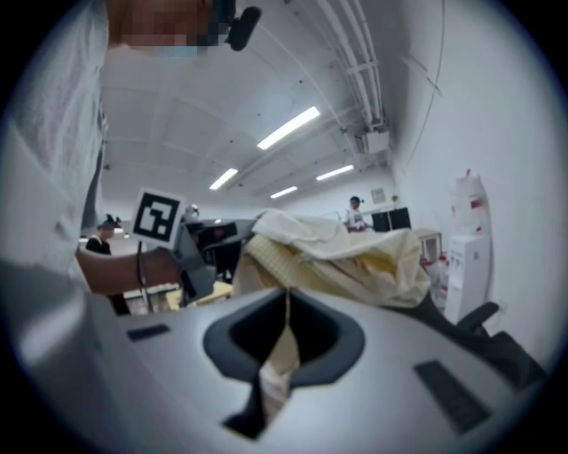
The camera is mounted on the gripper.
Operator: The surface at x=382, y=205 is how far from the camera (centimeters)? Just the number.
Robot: 435.7
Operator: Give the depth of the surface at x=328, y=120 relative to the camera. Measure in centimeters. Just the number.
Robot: 247.4
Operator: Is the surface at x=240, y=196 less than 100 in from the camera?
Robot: no
